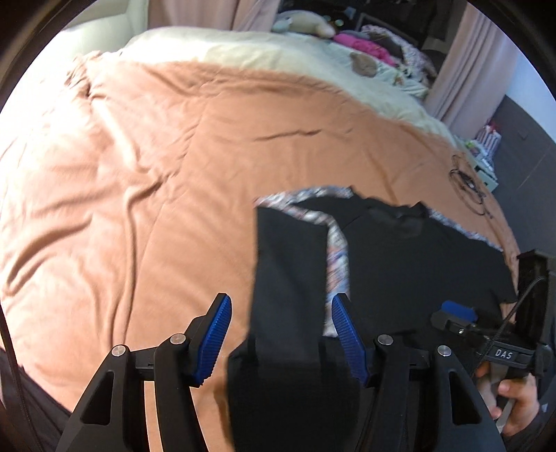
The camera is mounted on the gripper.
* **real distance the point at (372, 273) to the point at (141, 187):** 35 cm.
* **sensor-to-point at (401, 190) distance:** 39 cm.
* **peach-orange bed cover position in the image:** (174, 156)
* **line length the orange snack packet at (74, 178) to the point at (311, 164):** Not in the image.
